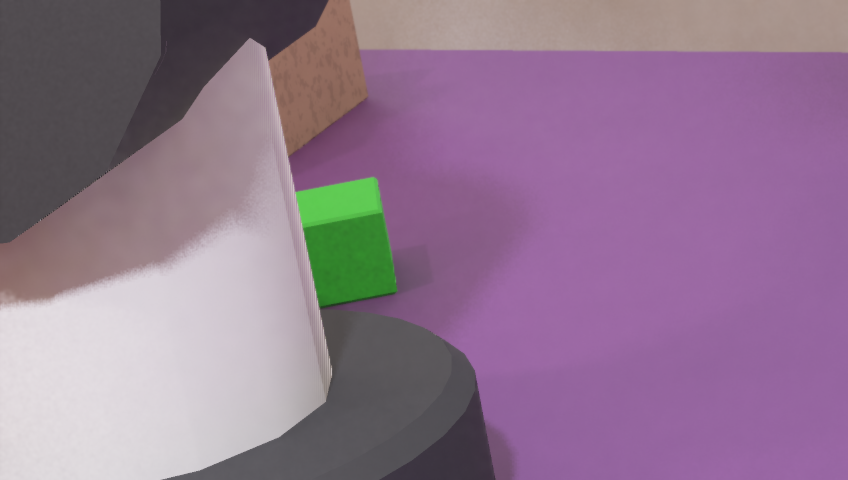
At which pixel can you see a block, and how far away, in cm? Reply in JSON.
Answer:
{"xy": [347, 242], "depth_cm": 61.9}

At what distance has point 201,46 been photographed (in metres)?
0.387

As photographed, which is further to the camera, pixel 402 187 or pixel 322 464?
pixel 402 187

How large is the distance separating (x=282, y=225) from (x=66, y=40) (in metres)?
0.073

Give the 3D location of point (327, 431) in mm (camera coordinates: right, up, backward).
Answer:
(-18, -35, -421)

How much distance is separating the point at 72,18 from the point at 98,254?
52mm

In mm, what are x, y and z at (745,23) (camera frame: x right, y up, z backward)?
(157, 105, -1109)

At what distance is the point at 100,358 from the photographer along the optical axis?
40.6 centimetres

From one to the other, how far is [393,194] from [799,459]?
0.964 feet

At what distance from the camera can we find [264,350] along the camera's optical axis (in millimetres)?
420

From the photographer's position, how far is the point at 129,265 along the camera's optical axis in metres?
0.403

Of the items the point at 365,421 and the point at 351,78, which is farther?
the point at 351,78

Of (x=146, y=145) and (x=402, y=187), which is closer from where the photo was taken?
(x=146, y=145)

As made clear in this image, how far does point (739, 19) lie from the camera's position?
1.111 m

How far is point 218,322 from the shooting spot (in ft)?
1.354

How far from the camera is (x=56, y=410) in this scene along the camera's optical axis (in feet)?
1.341

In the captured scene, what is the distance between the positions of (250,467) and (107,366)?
0.031 meters

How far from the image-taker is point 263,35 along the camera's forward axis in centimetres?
42.9
